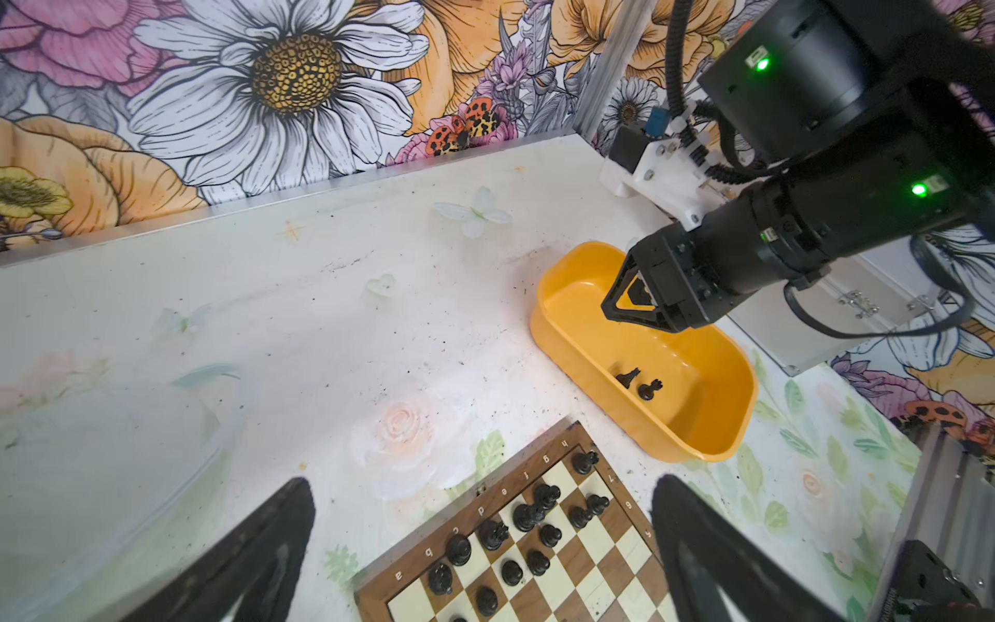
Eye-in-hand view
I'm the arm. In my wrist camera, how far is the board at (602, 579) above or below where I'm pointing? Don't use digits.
down two hundred forty-one millimetres
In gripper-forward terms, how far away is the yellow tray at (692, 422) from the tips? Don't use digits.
two hundred thirty-nine millimetres
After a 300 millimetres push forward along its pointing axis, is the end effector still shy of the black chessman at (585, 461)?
no
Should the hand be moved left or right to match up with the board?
right
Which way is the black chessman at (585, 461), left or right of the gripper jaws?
right
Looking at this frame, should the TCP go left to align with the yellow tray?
no
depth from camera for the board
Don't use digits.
two hundred ninety-four millimetres
